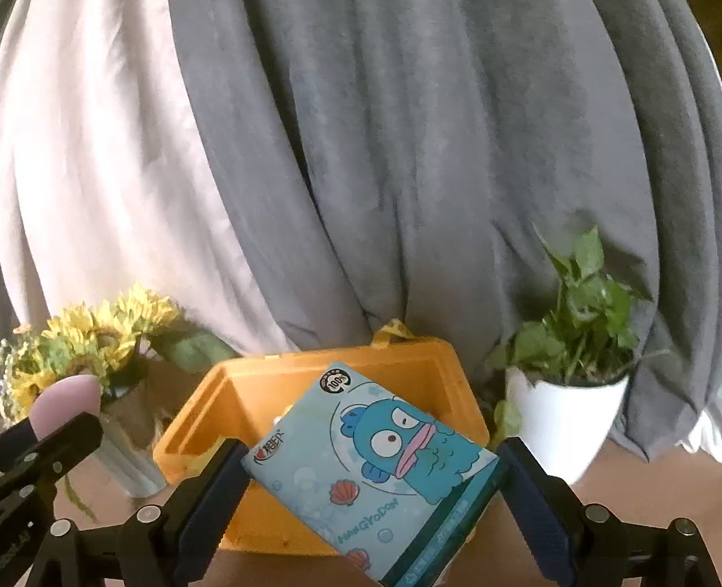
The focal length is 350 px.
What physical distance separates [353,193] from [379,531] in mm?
352

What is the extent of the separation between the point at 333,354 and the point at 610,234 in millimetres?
348

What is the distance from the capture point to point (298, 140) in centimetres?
37.8

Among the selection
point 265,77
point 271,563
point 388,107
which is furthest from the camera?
point 388,107

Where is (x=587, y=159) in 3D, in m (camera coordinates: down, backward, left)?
(-0.150, -0.294, -0.232)

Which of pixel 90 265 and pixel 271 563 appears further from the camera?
pixel 90 265

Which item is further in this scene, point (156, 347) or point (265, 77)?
point (156, 347)

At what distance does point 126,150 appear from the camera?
0.347m

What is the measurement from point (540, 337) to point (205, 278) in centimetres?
39.0

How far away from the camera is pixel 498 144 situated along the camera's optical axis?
1.264ft

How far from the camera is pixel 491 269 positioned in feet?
1.257

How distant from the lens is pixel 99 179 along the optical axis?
1.243 feet

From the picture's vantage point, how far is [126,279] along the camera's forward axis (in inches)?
17.12

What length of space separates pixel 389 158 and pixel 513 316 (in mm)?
279

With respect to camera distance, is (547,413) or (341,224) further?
(341,224)

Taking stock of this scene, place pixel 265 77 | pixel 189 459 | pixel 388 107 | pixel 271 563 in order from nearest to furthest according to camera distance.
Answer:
pixel 189 459
pixel 271 563
pixel 265 77
pixel 388 107

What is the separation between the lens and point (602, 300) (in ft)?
0.809

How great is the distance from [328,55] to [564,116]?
25.8cm

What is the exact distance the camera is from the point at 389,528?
0.080 metres

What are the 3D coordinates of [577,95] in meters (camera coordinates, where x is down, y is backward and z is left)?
(-0.215, -0.271, -0.217)

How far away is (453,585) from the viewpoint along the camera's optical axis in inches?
8.93

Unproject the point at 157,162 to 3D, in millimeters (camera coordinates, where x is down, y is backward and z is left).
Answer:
(-177, -377, 261)

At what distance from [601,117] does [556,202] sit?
11.5cm
